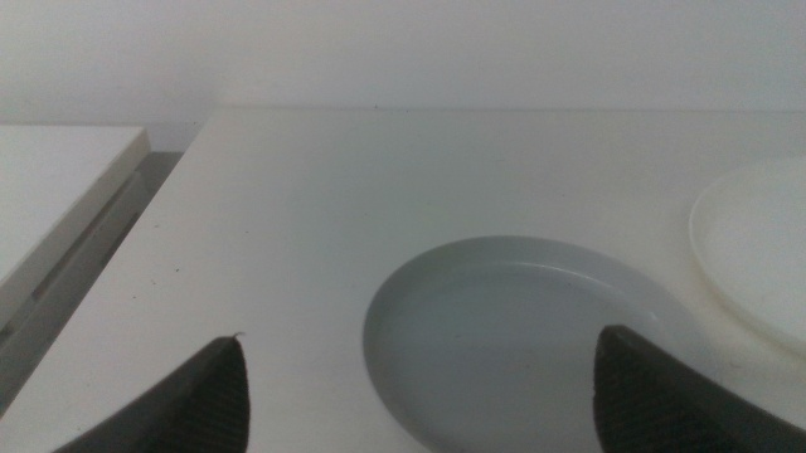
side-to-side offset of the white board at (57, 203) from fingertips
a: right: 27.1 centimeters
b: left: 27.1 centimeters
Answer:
b
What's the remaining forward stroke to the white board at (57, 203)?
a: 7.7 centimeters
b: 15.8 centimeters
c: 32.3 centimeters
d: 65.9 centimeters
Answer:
c
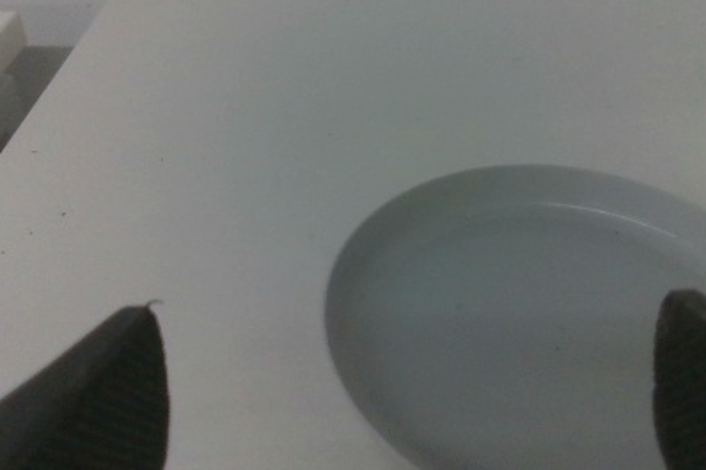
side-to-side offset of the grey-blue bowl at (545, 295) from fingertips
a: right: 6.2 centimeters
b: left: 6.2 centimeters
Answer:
a
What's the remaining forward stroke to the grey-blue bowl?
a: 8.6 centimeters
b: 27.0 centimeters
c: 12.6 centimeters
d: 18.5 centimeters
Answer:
d
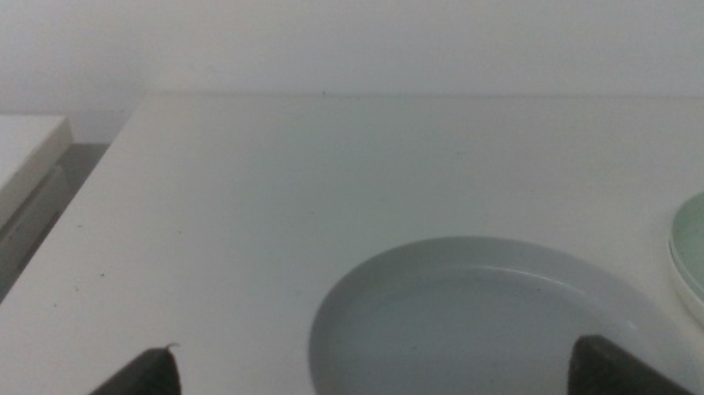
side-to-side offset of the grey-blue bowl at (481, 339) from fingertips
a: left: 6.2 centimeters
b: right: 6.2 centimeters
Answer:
b
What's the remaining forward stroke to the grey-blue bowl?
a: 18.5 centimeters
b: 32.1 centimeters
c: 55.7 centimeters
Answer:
a
